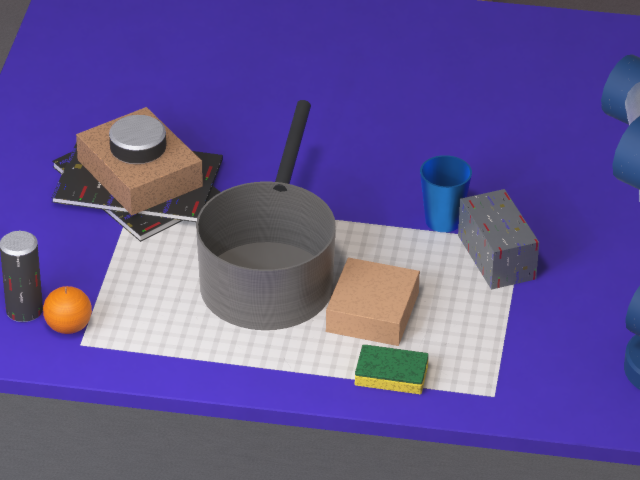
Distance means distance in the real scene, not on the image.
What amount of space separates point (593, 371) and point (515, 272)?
0.690 feet

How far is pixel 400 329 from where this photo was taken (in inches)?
139.66

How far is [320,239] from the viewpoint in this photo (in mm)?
3668

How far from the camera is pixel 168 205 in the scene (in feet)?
12.340

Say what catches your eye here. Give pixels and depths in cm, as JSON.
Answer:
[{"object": "box", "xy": [372, 301], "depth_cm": 356.6}]

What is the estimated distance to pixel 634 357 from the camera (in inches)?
137.64

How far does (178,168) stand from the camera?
3.748 m

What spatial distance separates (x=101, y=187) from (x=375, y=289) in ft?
1.586

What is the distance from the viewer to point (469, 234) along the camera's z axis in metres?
3.694

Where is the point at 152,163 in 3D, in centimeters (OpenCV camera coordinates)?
(-25.1, -11.5, 375.6)

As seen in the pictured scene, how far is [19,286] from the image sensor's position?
3.542 meters

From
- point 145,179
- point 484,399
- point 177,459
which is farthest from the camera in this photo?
point 177,459

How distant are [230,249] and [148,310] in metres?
0.175

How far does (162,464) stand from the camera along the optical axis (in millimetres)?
4588

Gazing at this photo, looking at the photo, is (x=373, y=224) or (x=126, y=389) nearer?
(x=126, y=389)

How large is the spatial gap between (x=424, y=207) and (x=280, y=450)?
3.288ft

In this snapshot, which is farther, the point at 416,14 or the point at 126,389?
the point at 416,14

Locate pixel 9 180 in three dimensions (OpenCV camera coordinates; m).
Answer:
(-0.476, -0.091, 3.839)
